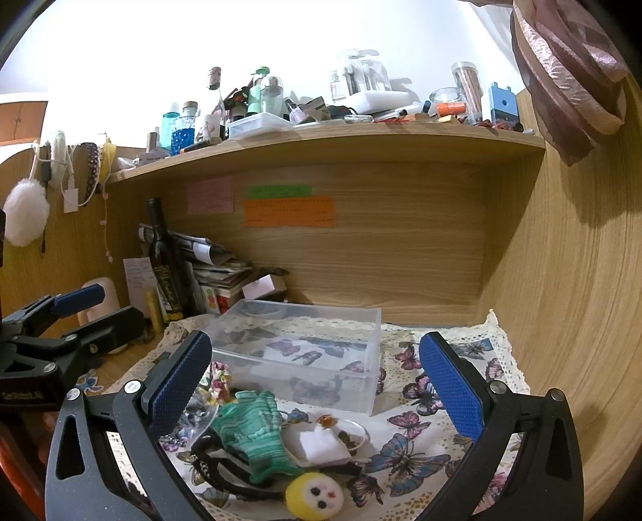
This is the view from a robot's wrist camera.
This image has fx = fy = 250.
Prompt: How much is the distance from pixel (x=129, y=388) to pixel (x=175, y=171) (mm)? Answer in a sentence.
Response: I'd say 427 mm.

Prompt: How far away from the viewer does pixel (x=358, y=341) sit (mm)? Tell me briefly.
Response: Depth: 424 mm.

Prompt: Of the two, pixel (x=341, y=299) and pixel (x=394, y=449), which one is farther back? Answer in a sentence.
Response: Pixel (x=341, y=299) is farther.

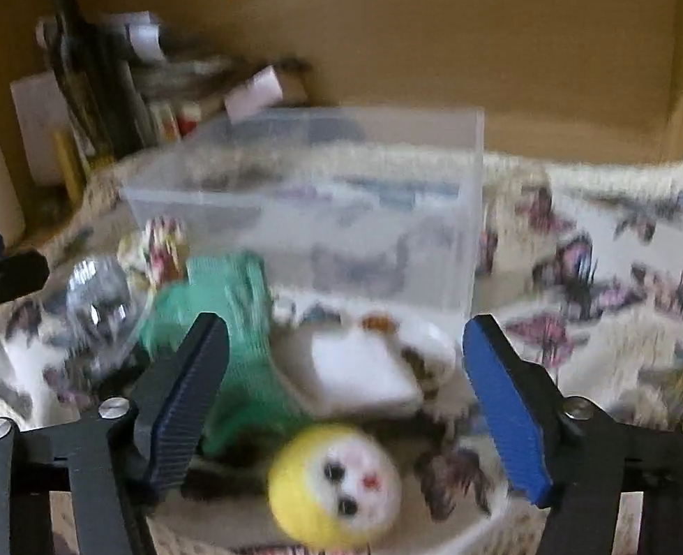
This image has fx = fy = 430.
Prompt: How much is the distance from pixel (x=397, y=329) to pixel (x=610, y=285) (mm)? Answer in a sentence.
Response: I'd say 146 mm.

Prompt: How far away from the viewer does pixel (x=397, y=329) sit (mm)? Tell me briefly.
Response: Depth: 254 mm.

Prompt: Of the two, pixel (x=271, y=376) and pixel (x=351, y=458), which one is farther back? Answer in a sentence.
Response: Pixel (x=271, y=376) is farther.

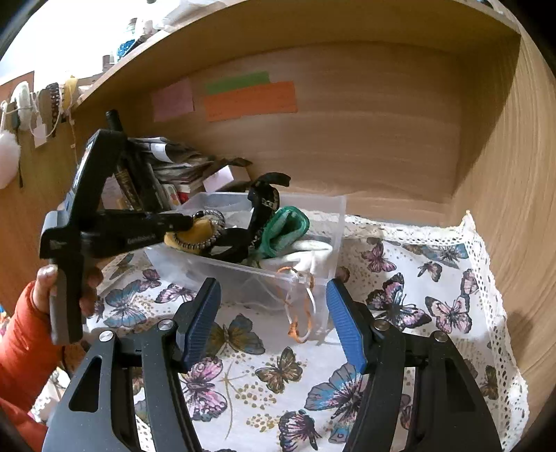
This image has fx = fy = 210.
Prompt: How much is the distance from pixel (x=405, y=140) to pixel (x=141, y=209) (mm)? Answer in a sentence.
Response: I'd say 511 mm.

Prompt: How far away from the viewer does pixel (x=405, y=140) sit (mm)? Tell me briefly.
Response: Depth: 301 mm.

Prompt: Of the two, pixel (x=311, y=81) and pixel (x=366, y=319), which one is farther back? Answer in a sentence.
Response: Pixel (x=311, y=81) is farther.

